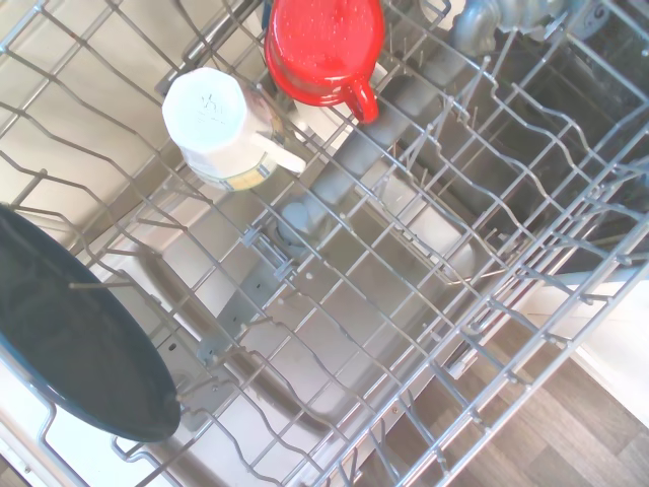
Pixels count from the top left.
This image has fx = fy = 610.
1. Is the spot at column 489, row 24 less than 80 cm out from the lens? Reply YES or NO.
YES
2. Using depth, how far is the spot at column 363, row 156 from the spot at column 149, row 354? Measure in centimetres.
The distance separating the spot at column 363, row 156 and the spot at column 149, row 354 is roughly 23.1 cm.
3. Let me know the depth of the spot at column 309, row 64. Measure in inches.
In camera coordinates, the spot at column 309, row 64 has a depth of 16.4 in.
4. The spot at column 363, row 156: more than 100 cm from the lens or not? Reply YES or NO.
NO
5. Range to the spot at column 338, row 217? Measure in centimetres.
The camera sees the spot at column 338, row 217 at a depth of 48.2 cm.
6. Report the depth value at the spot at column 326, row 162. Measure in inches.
In camera coordinates, the spot at column 326, row 162 has a depth of 19.8 in.
